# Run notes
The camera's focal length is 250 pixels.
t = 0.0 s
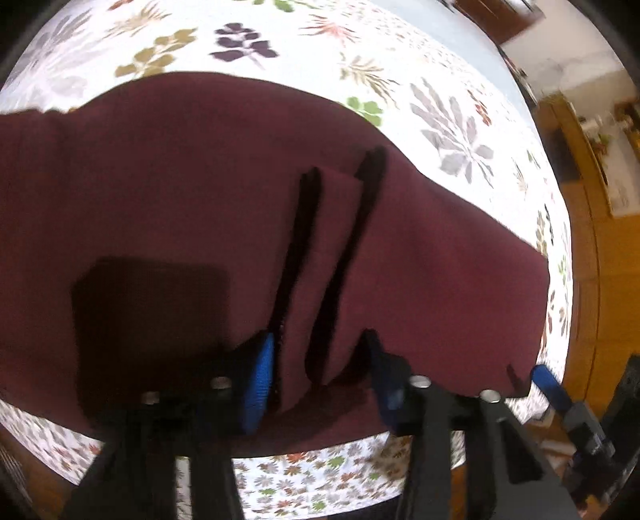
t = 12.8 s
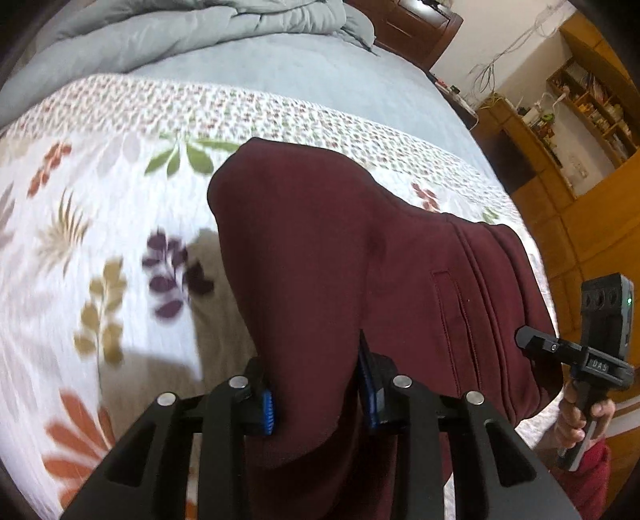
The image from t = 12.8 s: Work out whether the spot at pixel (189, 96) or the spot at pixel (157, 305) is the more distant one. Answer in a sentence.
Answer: The spot at pixel (189, 96) sits farther back.
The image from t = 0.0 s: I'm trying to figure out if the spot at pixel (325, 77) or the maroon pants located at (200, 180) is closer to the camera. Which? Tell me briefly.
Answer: Going with the maroon pants located at (200, 180).
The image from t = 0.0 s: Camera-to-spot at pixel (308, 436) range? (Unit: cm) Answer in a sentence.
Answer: It's 12.6 cm away.
